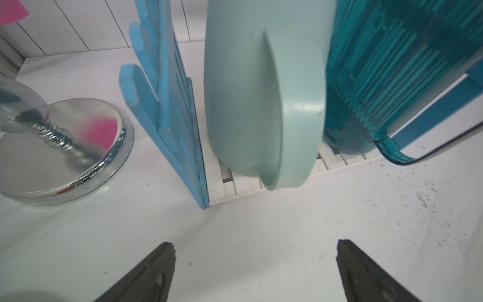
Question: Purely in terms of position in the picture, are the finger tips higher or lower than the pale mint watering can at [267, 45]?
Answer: lower

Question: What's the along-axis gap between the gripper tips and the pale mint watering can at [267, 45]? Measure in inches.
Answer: 1.8 inches

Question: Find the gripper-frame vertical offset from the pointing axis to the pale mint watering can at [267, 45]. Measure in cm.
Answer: up: 9.4 centimetres

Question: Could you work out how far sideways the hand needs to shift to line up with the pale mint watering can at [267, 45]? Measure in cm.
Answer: right: 1.1 centimetres

